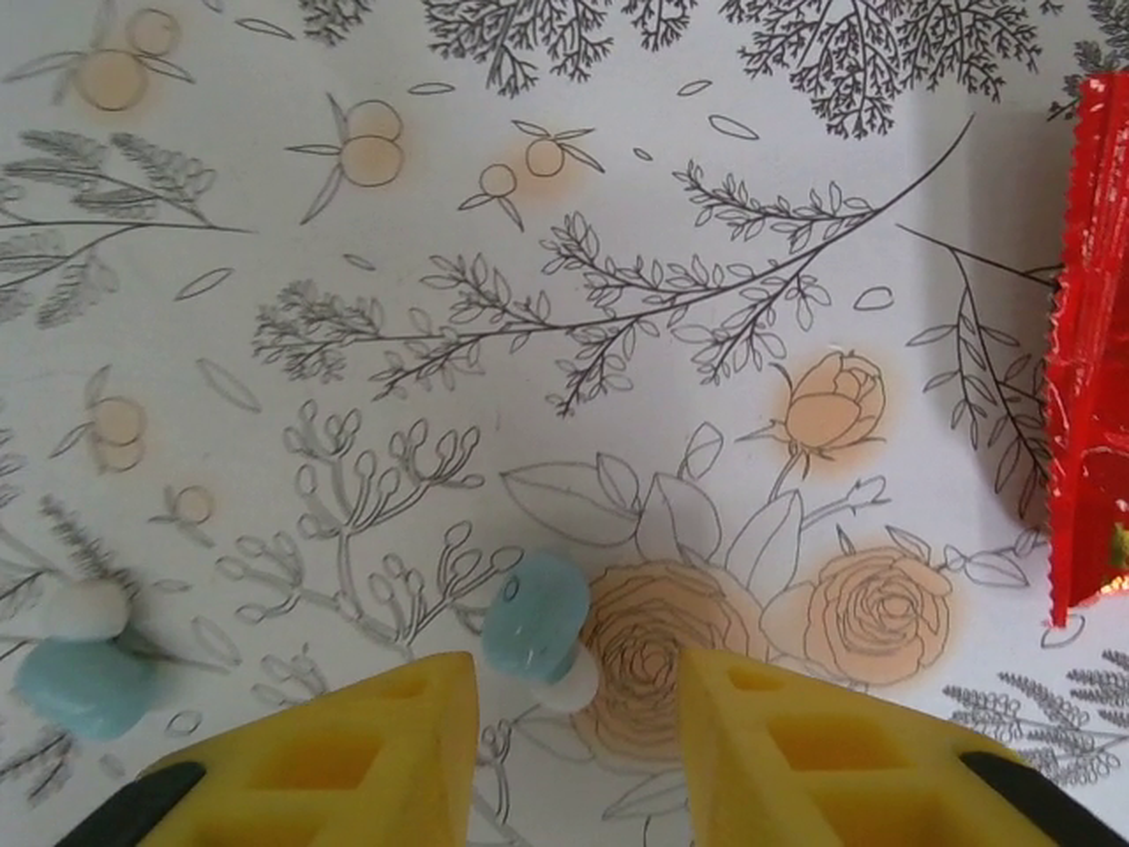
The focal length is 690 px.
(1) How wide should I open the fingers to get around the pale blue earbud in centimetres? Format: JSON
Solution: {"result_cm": 1.6}
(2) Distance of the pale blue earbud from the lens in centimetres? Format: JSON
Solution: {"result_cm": 11.4}
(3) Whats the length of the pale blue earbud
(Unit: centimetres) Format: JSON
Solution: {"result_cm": 2.6}
